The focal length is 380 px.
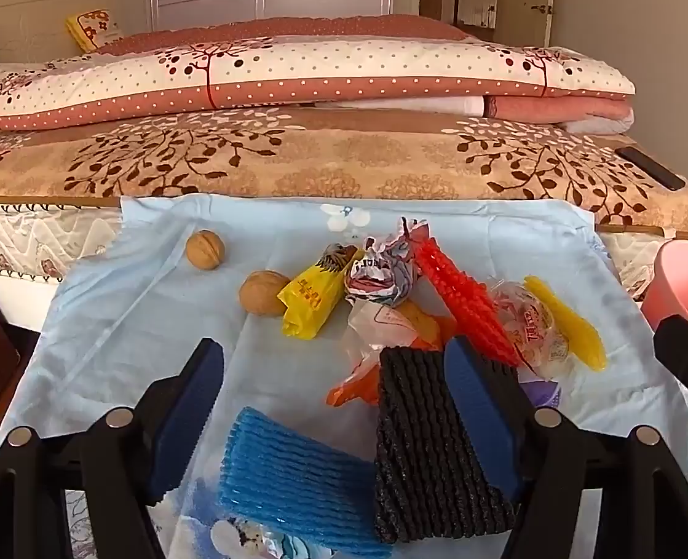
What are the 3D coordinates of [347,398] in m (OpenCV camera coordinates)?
(0.002, 0.063, 0.193)

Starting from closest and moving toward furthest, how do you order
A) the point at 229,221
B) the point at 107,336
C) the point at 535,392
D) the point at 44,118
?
1. the point at 535,392
2. the point at 107,336
3. the point at 229,221
4. the point at 44,118

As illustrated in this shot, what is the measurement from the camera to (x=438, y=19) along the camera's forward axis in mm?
2774

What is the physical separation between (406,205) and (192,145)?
0.335 m

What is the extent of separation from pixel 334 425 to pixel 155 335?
0.474 feet

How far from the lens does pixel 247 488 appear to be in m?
0.121

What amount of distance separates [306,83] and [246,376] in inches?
20.33

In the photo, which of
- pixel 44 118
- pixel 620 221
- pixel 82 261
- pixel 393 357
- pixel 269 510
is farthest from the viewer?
pixel 44 118

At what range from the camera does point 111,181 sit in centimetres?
44.3

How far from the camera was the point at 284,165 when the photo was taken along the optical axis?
0.464 metres

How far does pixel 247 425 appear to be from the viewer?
15.5 centimetres

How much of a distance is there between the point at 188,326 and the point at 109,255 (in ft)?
0.377

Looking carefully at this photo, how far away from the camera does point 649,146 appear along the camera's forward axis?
1275 mm

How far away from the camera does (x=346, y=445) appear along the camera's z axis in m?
0.201

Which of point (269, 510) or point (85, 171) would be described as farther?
point (85, 171)

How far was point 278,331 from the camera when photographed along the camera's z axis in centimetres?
26.6

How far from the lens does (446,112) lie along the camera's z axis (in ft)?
2.035

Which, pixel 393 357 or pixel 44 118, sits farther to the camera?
pixel 44 118

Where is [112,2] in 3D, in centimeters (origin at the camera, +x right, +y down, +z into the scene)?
(-133.2, -155.0, 142.3)

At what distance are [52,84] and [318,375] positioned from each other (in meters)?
0.854

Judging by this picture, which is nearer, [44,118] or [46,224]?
[46,224]

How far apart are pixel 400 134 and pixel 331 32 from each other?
96.6 cm

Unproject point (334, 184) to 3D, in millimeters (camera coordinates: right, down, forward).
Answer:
(-11, -113, 444)
